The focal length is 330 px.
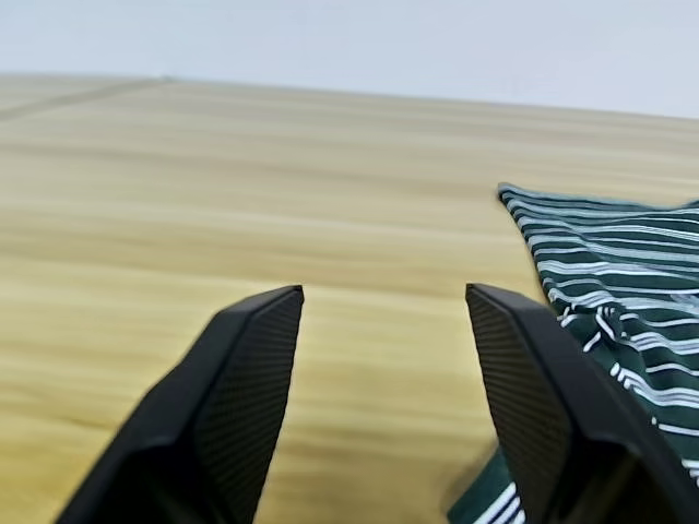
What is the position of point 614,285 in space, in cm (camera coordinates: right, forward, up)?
(16.4, 21.4, -0.3)

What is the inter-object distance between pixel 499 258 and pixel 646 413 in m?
0.211

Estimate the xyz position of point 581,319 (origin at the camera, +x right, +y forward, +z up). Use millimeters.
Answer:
(123, 184, -21)

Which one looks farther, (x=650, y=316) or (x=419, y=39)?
(x=419, y=39)

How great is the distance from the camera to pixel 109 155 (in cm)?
35.6

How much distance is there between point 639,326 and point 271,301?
0.198 metres

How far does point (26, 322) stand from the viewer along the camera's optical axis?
0.176m

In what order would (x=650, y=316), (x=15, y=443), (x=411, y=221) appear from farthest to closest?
1. (x=411, y=221)
2. (x=650, y=316)
3. (x=15, y=443)

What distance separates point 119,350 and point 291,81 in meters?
0.589

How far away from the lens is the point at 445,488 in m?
0.126

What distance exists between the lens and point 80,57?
1.909 ft

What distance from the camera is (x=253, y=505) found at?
0.071m

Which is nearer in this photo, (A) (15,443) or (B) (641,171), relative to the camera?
(A) (15,443)

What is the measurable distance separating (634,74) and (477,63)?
25.1 centimetres

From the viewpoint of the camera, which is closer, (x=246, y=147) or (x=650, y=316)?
(x=650, y=316)

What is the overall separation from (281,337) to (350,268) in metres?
0.155

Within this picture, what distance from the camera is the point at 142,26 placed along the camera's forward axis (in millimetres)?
553

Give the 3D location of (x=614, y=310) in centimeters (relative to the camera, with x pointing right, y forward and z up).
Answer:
(14.2, 18.5, -1.7)

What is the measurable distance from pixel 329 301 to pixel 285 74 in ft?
1.838

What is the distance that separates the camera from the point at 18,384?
5.83 inches

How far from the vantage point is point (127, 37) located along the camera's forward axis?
1.853 feet

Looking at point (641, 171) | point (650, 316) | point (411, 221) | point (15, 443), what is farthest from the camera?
point (641, 171)

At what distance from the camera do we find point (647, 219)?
280 millimetres
